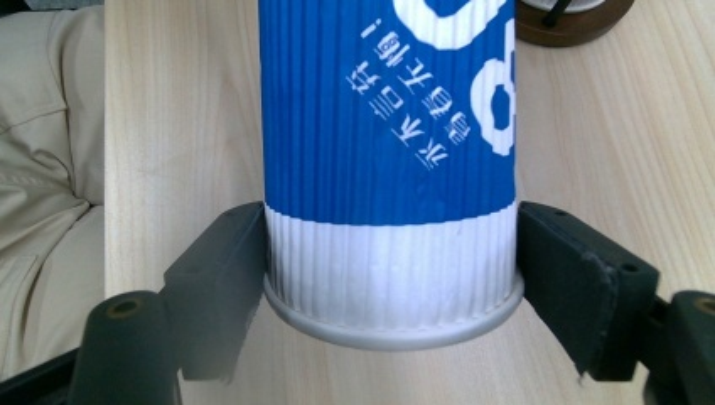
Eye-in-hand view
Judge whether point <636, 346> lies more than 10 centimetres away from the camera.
No
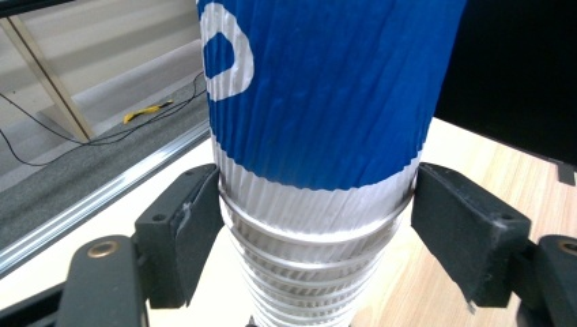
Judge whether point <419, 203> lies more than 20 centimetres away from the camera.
No
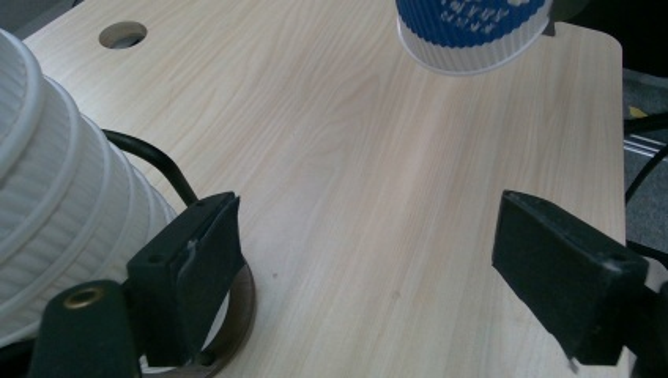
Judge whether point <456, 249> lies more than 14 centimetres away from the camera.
Yes
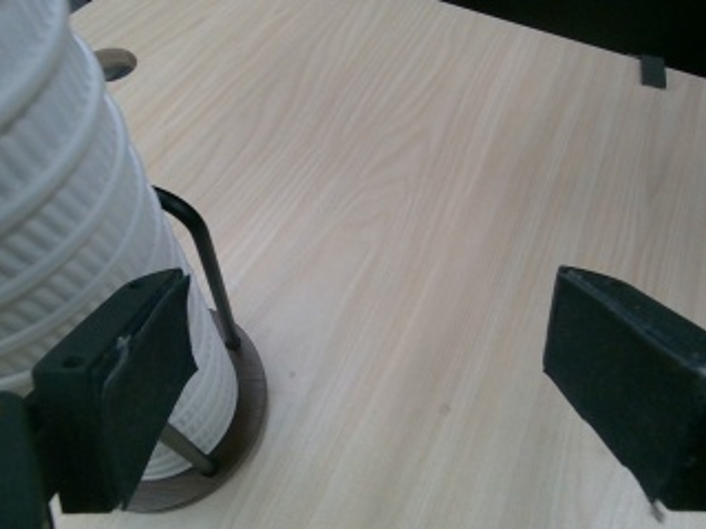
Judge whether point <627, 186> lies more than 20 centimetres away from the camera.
Yes
